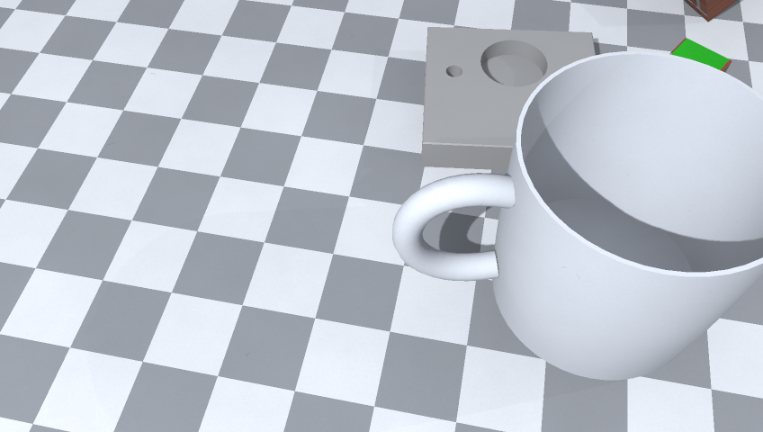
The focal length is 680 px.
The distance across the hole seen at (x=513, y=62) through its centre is 30 millimeters.
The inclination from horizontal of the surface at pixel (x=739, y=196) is 89 degrees.
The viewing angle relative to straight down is 34 degrees.
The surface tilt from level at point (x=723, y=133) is 90 degrees.
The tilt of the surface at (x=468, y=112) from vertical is 90 degrees.
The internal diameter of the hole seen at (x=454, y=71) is 7 millimeters.
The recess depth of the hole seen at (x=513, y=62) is 9 millimeters.
